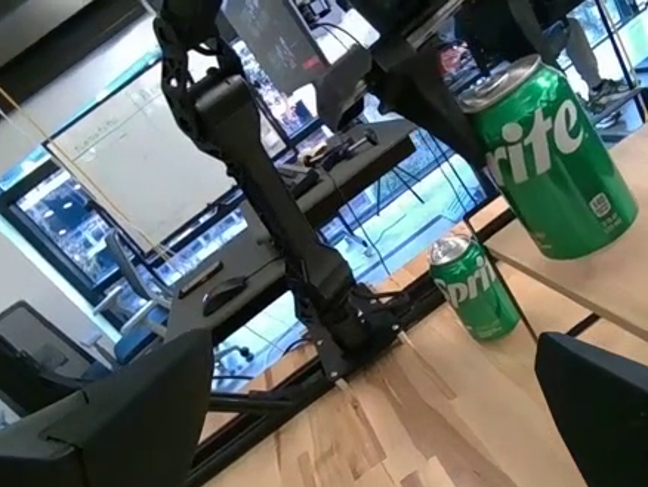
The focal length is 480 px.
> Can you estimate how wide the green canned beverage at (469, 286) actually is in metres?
0.060
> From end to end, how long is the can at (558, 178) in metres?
0.128
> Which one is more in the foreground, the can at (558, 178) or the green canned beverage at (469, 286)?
can
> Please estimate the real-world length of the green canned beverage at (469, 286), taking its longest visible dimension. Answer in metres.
0.132
